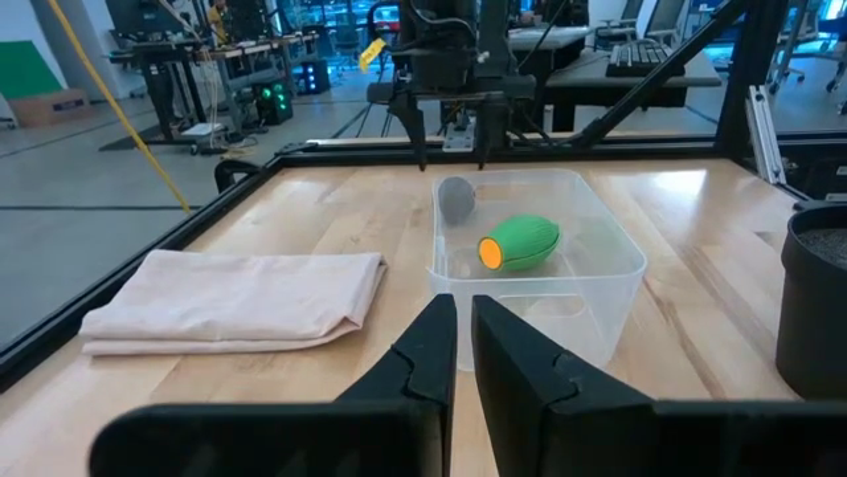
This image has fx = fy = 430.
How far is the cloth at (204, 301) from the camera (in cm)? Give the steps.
Actual size ~ 22.3 cm
Edge pixels: (109, 303), (371, 298)
Apparent size = sqrt((371 - 109)**2 + (303 - 298)**2) = 262 px
Distance = focal length * actual size / apparent size = 430 * 22.3 / 262 = 36.6 cm
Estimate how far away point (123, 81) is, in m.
4.822
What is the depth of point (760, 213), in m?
0.477
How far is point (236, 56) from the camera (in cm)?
378.2
